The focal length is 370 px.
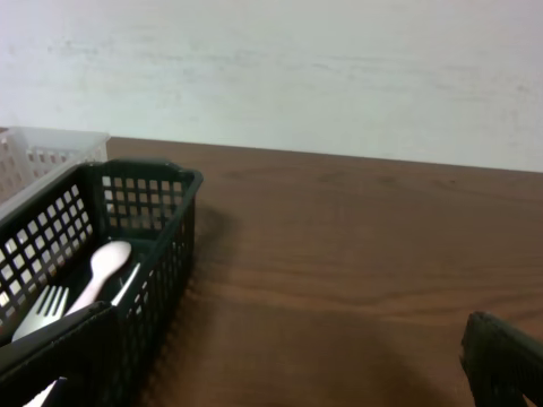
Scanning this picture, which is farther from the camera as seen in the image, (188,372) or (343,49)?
(343,49)

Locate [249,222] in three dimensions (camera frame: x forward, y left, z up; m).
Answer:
(0.437, 0.025, -0.022)

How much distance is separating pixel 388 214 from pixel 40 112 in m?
0.606

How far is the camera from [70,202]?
1.132 ft

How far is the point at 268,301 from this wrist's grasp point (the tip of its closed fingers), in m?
0.242

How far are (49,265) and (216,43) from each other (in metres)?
0.376

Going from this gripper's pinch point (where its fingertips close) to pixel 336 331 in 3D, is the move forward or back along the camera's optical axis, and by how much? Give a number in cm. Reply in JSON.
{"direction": "forward", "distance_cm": 20.7}

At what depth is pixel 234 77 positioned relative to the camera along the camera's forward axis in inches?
22.03

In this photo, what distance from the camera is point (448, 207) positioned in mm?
474

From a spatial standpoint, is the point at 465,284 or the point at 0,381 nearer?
the point at 0,381

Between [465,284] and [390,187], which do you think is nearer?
[465,284]

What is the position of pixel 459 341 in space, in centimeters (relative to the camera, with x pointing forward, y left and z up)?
(29.4, -15.5, -11.4)

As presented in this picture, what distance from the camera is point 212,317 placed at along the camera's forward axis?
1.034 feet

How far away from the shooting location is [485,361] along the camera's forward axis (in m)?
0.082

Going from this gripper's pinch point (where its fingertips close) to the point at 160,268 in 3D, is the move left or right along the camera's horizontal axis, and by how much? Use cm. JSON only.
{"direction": "left", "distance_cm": 8.5}

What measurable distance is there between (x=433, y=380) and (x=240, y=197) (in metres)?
0.307

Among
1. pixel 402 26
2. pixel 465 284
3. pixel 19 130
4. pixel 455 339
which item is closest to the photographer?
pixel 455 339

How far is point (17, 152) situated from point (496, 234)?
0.560m

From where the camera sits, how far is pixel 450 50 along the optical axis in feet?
1.609

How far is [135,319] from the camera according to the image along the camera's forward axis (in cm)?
23.7

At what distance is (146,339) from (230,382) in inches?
2.68

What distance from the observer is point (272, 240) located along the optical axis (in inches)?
16.03

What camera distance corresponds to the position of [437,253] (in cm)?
39.2

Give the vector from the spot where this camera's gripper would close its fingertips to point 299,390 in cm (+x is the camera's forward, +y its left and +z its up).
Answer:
(16.4, -1.6, -9.8)

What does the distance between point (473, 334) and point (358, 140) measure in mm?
519

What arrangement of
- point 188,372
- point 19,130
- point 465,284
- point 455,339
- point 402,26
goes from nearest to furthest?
point 188,372 < point 455,339 < point 465,284 < point 19,130 < point 402,26

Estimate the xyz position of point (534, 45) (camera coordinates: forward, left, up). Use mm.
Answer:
(471, -353, 212)
